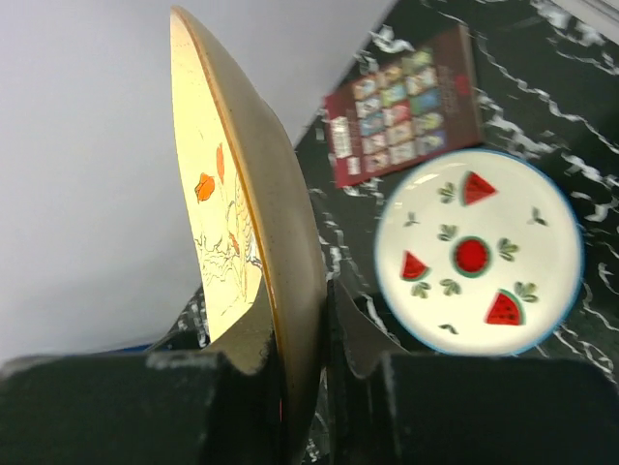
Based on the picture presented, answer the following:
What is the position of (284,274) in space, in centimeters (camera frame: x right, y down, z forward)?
(-0.7, 0.9, 9.3)

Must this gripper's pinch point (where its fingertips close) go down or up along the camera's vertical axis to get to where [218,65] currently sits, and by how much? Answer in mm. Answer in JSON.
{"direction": "up", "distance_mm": 64}

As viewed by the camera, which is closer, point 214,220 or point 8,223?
point 214,220

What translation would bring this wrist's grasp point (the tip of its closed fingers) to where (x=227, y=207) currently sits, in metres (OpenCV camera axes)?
(-0.045, -0.035, 0.059)

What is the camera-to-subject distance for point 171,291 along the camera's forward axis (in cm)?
76.5

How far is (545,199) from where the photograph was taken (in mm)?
330

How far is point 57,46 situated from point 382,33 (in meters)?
0.358

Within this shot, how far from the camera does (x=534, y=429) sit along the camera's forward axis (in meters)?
0.029

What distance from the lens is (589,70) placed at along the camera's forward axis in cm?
31.8

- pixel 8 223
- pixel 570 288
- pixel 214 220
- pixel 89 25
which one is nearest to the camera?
pixel 214 220

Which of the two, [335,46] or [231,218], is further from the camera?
[335,46]

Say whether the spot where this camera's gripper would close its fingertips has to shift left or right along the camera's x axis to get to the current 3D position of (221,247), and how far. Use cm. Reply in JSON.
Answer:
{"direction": "left", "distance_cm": 5.4}

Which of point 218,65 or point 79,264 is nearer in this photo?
point 218,65

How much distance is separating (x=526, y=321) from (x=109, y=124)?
1.572 feet

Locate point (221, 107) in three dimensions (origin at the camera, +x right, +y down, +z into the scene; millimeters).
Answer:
(-22, -31, 90)

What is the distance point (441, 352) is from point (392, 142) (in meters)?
0.242

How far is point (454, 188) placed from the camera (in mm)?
392

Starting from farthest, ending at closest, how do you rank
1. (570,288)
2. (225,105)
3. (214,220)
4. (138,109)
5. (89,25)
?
(138,109) → (89,25) → (570,288) → (214,220) → (225,105)

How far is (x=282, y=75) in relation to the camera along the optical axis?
1.577 feet

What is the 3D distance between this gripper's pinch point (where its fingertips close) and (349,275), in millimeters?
360

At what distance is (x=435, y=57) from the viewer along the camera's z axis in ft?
1.355

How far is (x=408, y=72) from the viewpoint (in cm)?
43.5

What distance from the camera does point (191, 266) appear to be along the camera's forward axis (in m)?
0.728

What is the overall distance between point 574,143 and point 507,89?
0.083 m

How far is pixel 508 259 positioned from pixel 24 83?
48.8 cm

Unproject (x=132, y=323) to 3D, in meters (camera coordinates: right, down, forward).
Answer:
(-0.380, 0.181, 0.789)

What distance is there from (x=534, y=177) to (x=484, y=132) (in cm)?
7.5
